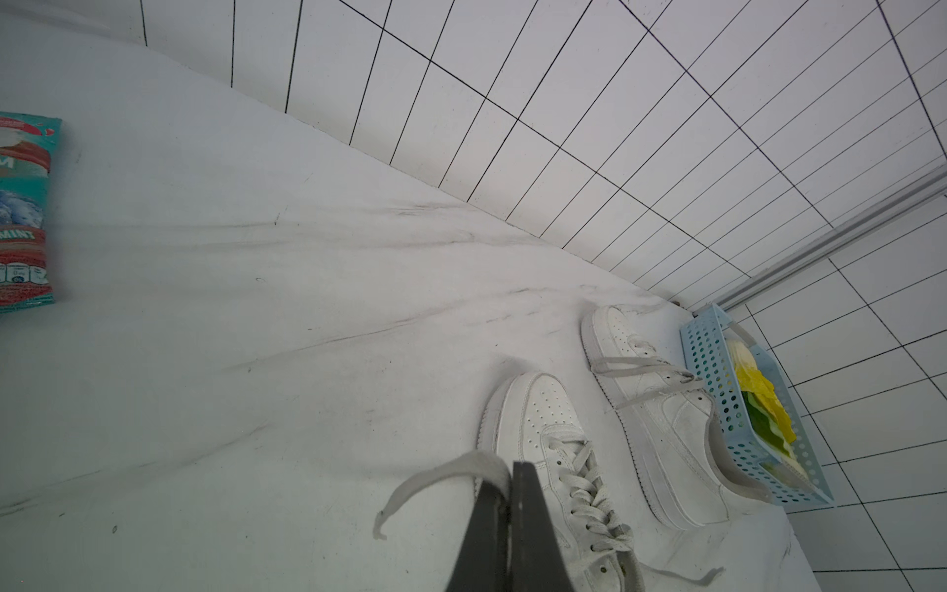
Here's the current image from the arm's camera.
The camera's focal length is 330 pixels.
To grasp the shoe seen at (698, 490), the gripper must open about 10 centimeters.
Between the shoe seen at (698, 490) and the blue basket seen at (702, 334), the greater distance from the camera belongs to the blue basket.
